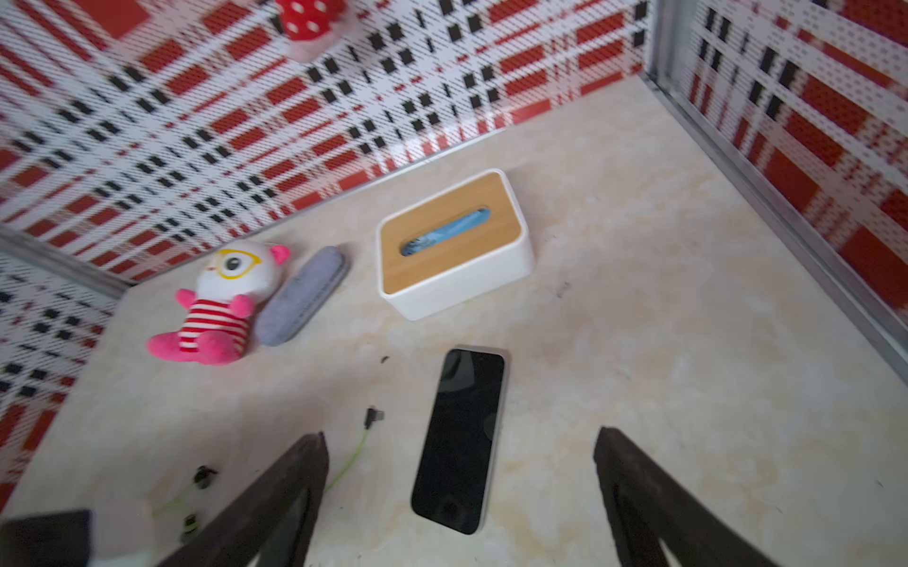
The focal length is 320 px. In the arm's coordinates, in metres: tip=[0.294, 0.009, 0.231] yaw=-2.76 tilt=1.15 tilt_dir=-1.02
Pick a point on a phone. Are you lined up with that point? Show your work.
Phone: at (455, 463)
Going straight down, the gripper lands at: (552, 512)
Offset right in the image ≈ -0.082 m
Offset up in the image ≈ 0.035 m
Image right, in the arm's axes = (cos(yaw), sin(yaw)) = (cos(-2.76), sin(-2.76)) = (-0.928, -0.372)
Image up, in the arm's axes = (-sin(yaw), cos(yaw)) = (0.372, -0.928)
Move = offset right * image right + offset up * image up = -0.082 * (-0.928, -0.372) + 0.035 * (0.372, -0.928) = (0.089, -0.002) m
Goal = tip + move = (0.294, 0.009) + (0.089, -0.002) = (0.383, 0.007) m
Length of the move = sqrt(0.089^2 + (-0.002)^2) = 0.089 m
Lined up (within 0.02 m)? 0.089 >= 0.02, so no
